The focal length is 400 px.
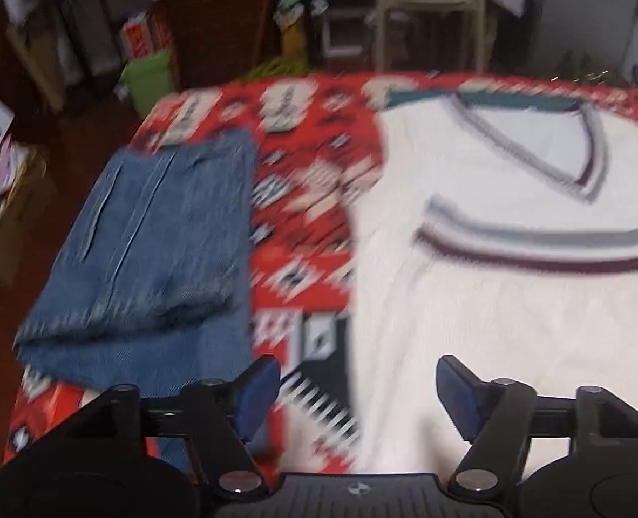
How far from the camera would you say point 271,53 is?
1.619 metres

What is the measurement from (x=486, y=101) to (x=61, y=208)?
1.443 metres

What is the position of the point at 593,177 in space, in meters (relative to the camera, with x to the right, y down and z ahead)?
(0.268, -0.083, 0.324)

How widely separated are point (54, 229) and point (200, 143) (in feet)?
3.812

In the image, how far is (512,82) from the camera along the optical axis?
1.589 ft

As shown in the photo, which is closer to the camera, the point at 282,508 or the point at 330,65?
the point at 282,508

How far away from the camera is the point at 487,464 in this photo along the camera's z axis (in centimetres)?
6.1

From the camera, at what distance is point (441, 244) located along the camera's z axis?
28.5cm

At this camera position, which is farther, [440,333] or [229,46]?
[229,46]

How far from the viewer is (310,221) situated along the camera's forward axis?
32.7 centimetres

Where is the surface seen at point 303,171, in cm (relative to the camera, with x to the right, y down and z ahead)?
(-1.5, -8.3, 37.3)

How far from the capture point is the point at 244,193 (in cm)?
33.0

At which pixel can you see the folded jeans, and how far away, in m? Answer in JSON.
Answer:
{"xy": [149, 250], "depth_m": 0.280}

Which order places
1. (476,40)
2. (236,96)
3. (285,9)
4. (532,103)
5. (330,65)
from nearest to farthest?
(532,103), (236,96), (476,40), (285,9), (330,65)

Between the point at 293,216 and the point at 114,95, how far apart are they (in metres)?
2.081

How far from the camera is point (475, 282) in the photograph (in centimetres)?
26.0

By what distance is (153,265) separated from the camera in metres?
0.269

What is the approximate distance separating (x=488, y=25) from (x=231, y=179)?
1658 mm
